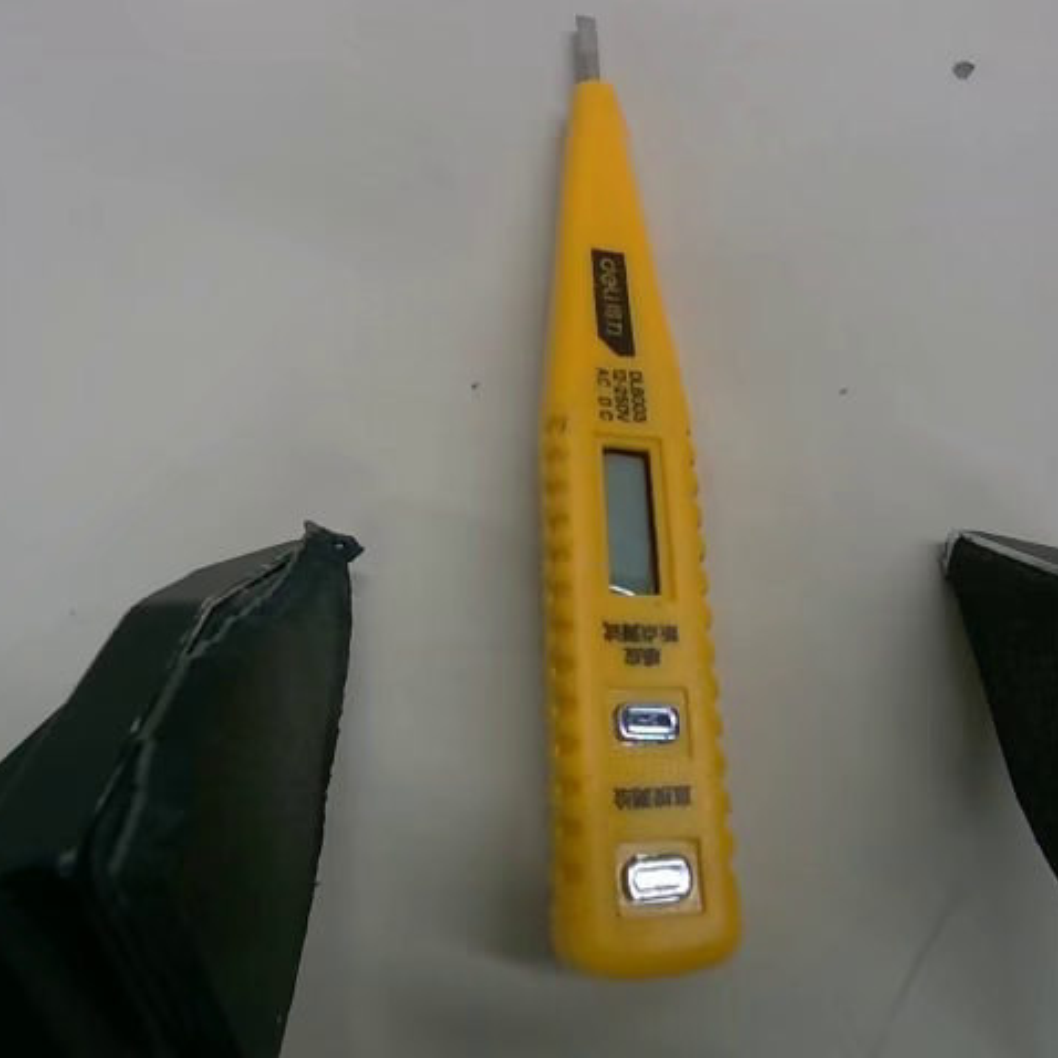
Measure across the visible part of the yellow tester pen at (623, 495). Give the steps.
True size ≈ 1.7 cm
Edges: (543, 498), (695, 494)
Size in the image = √((695 - 543)² + (498 - 494)²) = 152 px
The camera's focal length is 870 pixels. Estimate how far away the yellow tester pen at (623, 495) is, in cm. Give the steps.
Depth = focal length · true size / size in the image = 870 · 1.7 / 152 = 9.7 cm
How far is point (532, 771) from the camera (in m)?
0.09
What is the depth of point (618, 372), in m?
0.10
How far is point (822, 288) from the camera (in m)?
0.11
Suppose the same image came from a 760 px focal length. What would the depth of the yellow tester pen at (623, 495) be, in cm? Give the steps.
Depth = focal length · true size / size in the image = 760 · 1.7 / 152 = 8.5 cm
